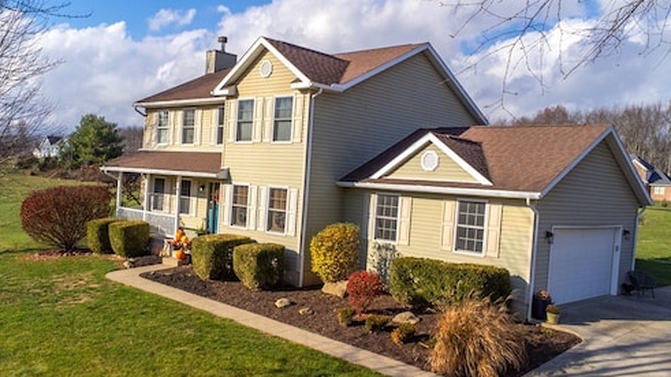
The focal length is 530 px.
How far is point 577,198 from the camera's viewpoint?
45.5 ft

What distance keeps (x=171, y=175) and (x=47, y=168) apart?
102ft

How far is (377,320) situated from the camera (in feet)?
36.6

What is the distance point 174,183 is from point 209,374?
13.9 meters

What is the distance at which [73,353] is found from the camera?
9.87m

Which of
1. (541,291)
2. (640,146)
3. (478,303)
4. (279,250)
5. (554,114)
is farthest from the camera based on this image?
(640,146)

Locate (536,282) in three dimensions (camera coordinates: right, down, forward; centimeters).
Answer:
(472, 221, 1268)

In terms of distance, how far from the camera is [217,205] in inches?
777

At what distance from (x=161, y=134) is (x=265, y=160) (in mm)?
8060

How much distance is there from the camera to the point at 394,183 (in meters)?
14.8

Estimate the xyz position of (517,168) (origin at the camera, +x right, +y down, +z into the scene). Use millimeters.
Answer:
(4531, -490, 13502)

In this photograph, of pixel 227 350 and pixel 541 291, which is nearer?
pixel 227 350

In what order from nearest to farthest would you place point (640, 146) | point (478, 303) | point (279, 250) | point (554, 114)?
point (478, 303), point (279, 250), point (554, 114), point (640, 146)

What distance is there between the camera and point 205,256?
51.4 feet

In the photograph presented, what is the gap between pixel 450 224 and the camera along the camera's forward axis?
13.7m

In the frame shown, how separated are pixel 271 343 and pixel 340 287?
429cm

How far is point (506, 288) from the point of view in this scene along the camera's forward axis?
39.8 ft

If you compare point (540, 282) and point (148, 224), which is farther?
point (148, 224)

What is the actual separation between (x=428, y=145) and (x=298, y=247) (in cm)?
472

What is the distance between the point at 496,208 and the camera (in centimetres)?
1297

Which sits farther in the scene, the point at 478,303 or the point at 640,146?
the point at 640,146

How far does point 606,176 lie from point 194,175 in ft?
41.7

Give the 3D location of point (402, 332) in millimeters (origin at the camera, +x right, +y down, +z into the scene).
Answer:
(1306, 2823, 10409)
